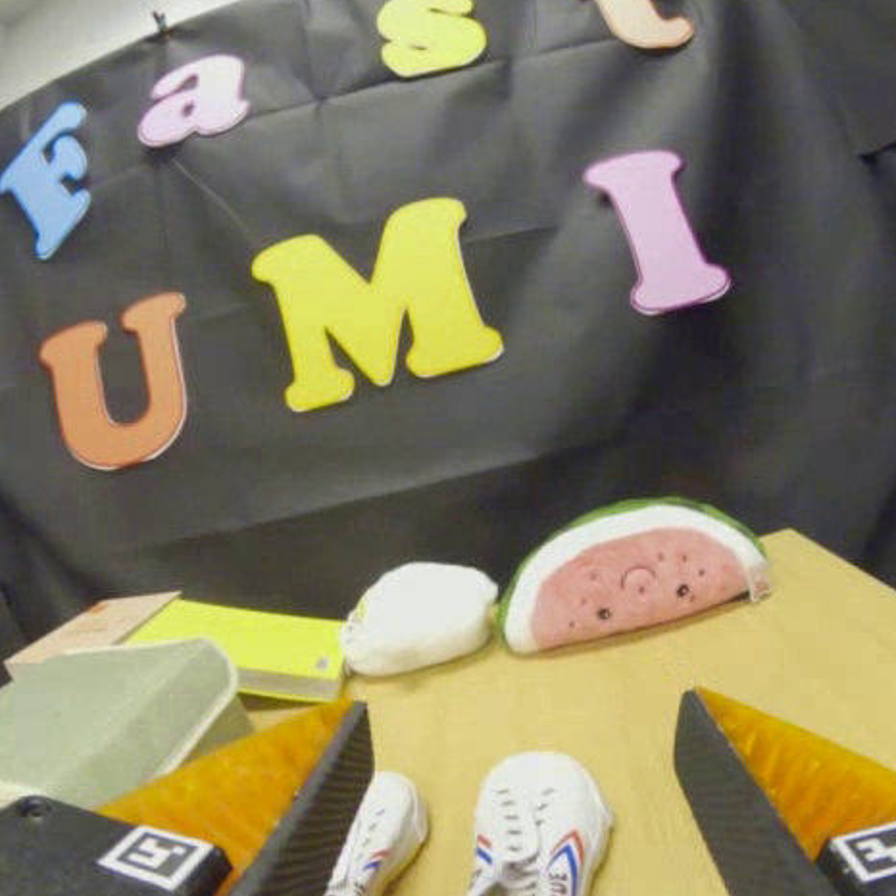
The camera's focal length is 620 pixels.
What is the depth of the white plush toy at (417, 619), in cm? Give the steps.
True size ≈ 15.5 cm
Edges: (348, 619), (491, 619)
Size in the image = 491 − 348 = 143 px
Depth = focal length × true size / size in the image = 620 × 15.5 / 143 = 67.2 cm
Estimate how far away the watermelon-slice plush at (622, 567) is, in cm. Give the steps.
True size ≈ 27.3 cm
Edges: (505, 595), (754, 536)
Size in the image = √((754 − 505)² + (595 − 536)²) = 256 px
Depth = focal length × true size / size in the image = 620 × 27.3 / 256 = 66.1 cm
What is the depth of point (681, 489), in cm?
94.9
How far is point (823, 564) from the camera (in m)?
0.647
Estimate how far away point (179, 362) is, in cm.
87.6
